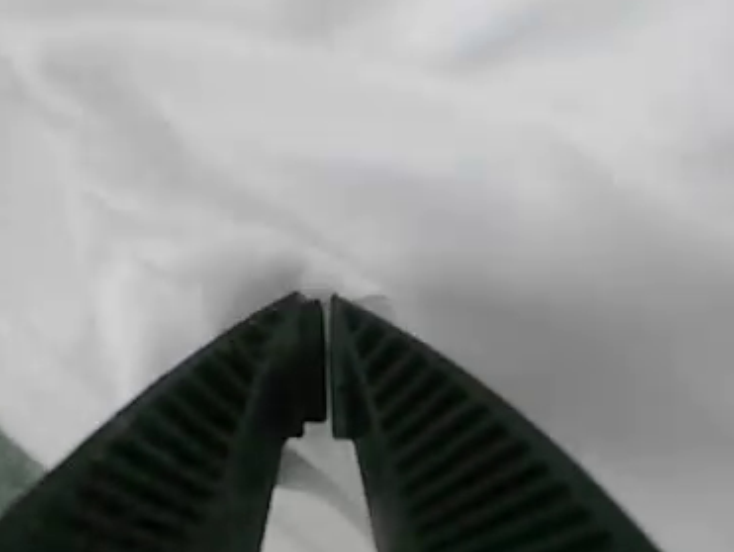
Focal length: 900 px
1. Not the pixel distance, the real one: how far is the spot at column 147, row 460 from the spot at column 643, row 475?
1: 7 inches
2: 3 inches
2
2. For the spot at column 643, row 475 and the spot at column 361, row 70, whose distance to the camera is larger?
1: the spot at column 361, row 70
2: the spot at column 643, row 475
2
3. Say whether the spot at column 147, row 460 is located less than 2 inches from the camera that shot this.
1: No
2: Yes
1
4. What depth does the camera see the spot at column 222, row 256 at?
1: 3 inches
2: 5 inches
2
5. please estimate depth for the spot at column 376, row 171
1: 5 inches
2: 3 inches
1
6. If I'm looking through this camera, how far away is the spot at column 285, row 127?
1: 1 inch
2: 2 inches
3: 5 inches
3
